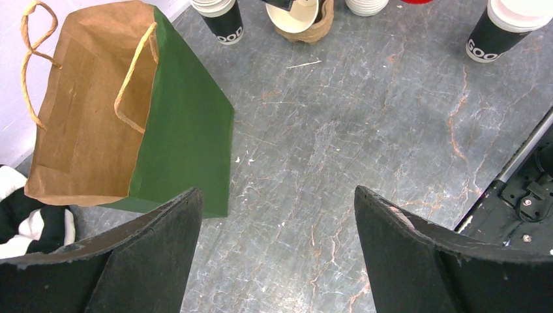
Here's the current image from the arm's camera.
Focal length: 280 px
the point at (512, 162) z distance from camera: 0.46 metres
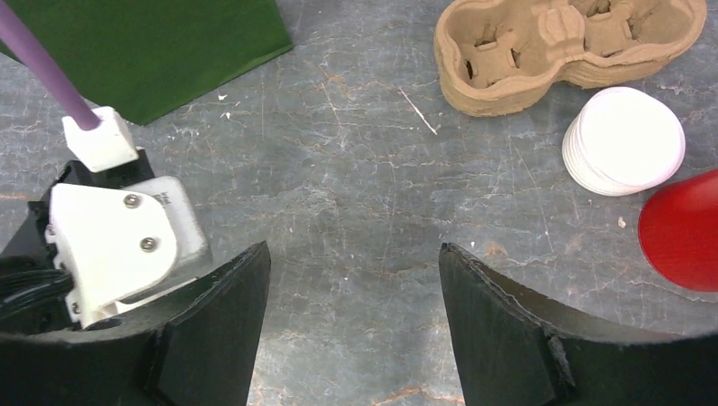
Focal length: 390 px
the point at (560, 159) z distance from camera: 0.40 metres
